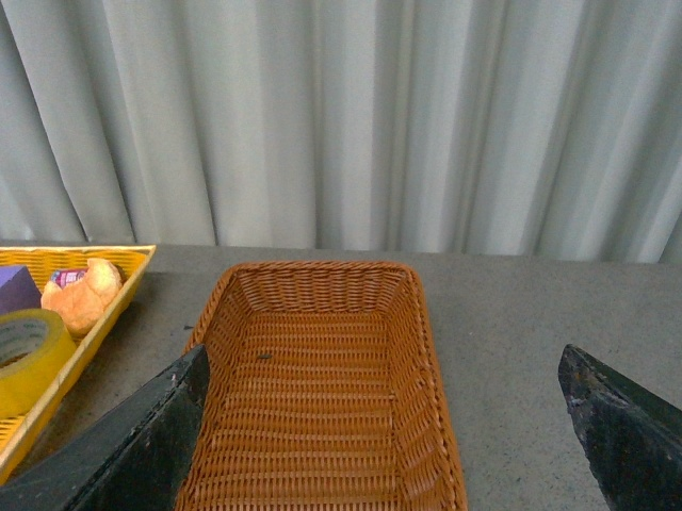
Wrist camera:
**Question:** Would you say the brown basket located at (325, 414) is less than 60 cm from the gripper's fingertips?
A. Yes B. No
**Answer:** A

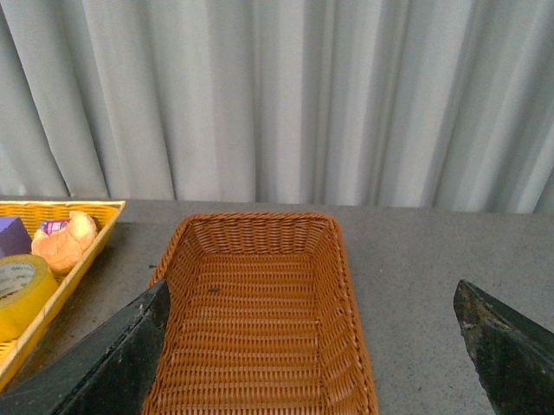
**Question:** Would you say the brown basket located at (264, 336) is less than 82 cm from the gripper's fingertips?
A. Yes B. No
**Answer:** A

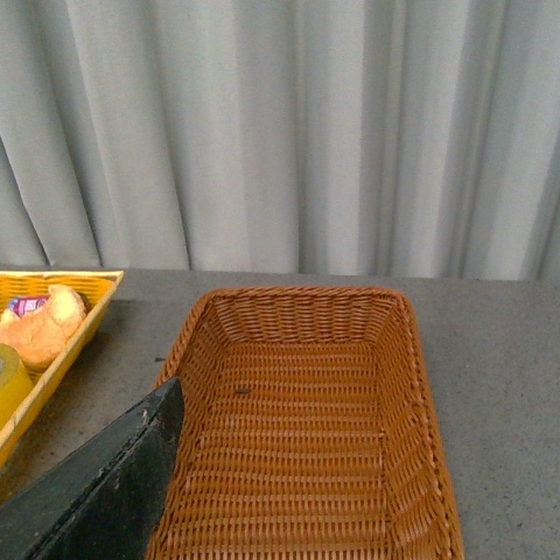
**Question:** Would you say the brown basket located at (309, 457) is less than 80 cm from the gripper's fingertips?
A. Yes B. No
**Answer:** A

